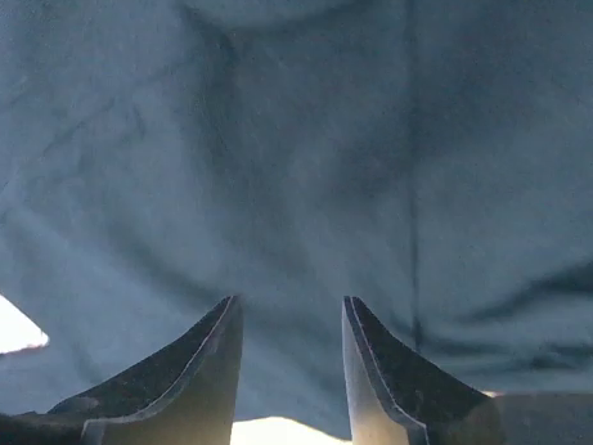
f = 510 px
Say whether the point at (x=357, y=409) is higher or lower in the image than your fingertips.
lower
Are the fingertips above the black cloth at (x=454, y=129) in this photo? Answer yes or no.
no
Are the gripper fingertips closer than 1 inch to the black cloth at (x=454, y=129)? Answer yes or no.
no
